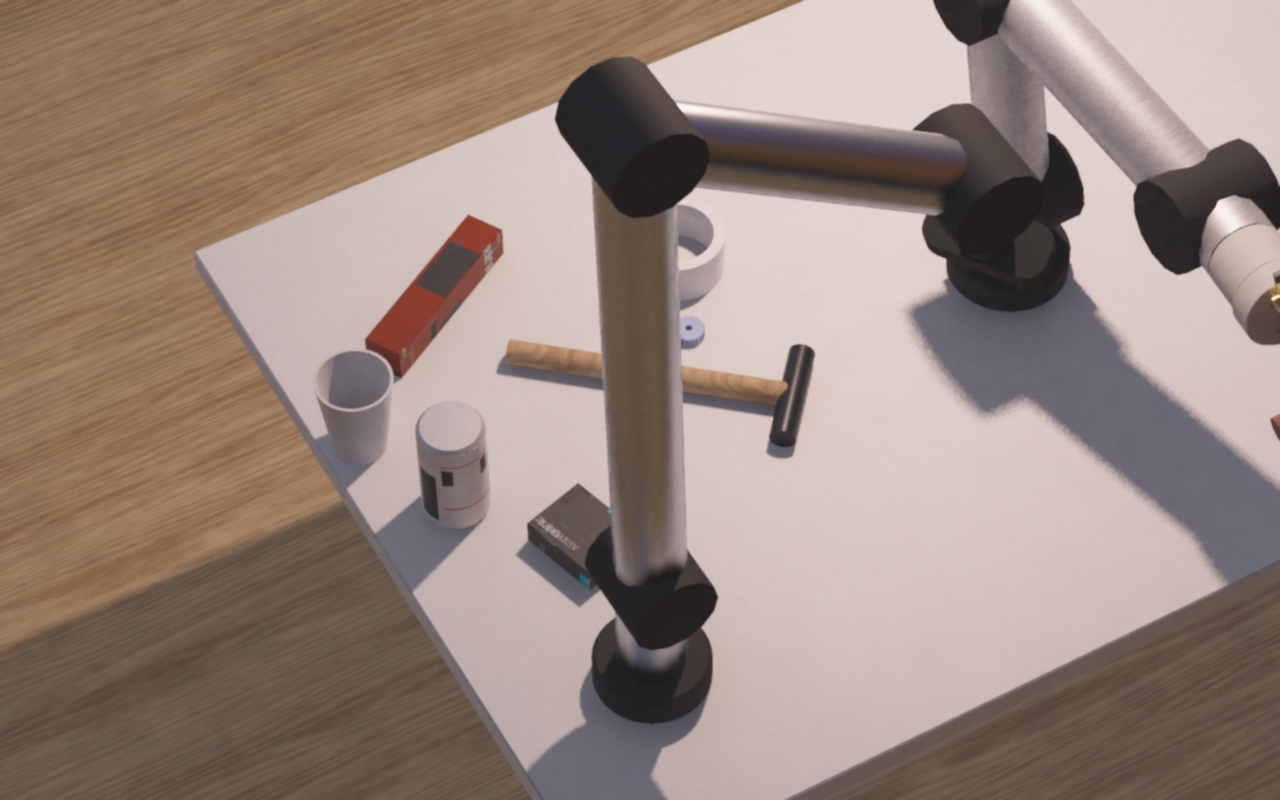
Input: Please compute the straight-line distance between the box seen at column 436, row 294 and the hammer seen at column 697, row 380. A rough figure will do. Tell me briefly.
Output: About 0.3 metres, straight-line.
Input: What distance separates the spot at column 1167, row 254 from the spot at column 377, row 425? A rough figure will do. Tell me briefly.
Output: Close to 0.8 metres.
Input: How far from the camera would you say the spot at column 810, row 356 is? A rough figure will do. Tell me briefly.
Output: 3.7 metres.
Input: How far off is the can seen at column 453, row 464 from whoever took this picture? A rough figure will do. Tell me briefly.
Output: Roughly 3.5 metres from the viewpoint.
